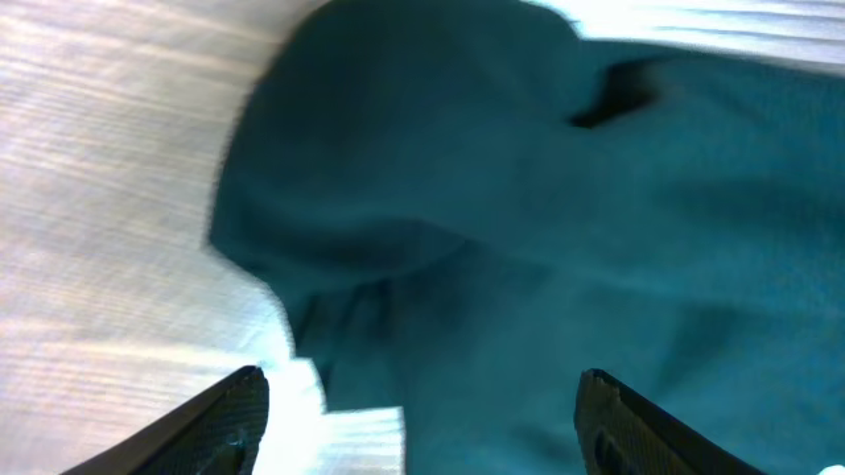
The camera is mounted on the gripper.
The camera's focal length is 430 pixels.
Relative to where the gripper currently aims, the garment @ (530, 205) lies 4.4 cm to the right and 0.7 cm up.
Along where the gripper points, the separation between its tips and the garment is 9.4 cm.
